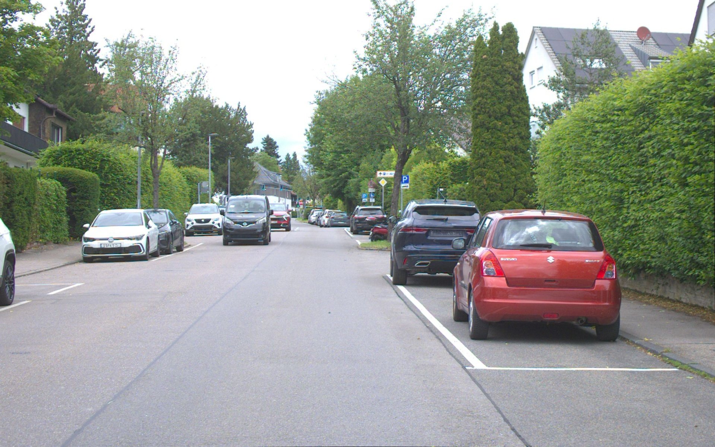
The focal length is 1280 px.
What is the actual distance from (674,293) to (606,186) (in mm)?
2025

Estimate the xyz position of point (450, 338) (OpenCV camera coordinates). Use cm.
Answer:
(110, 138, 1480)

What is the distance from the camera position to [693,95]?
1637cm

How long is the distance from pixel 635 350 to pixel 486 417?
4877 mm

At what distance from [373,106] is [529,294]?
3421 centimetres

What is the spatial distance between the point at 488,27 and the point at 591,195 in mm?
23429

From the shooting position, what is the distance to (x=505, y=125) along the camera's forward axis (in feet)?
139

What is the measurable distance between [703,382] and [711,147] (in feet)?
17.7

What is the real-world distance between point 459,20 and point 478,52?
1.41 m

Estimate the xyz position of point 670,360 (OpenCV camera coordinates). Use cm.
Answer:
(319, 142, 1291)

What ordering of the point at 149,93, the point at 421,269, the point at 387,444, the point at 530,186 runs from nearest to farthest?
the point at 387,444 → the point at 421,269 → the point at 530,186 → the point at 149,93

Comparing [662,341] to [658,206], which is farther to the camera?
[658,206]

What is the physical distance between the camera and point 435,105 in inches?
1891

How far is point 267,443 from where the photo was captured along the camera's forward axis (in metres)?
8.29

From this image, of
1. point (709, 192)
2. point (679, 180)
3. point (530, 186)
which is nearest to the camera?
point (709, 192)

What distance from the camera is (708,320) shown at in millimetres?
16621

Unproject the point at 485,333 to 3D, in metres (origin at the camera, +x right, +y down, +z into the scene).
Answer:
(1.47, 1.28, 14.33)

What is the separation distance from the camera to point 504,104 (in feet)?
139

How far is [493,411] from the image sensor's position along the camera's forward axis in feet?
31.4

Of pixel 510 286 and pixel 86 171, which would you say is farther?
pixel 86 171

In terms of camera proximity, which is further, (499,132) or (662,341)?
(499,132)

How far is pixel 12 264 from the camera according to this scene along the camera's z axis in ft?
61.9

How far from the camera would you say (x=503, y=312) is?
46.0 ft
